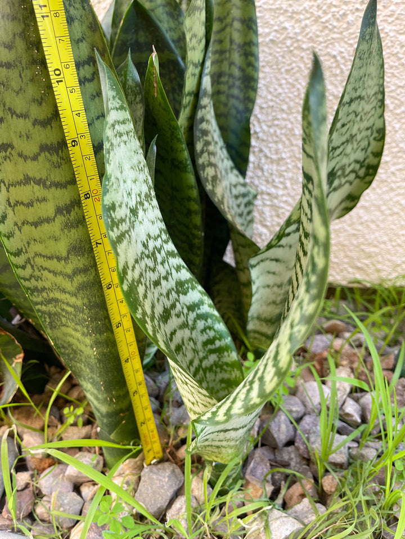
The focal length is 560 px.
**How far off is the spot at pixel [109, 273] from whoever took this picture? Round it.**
That's 43 cm.

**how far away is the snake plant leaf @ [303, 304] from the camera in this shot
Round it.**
30 cm, roughly.

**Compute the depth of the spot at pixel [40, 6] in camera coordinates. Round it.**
It's roughly 36 cm from the lens.

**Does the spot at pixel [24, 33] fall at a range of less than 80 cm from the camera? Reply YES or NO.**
YES

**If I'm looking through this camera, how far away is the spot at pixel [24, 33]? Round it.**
That's 36 cm.

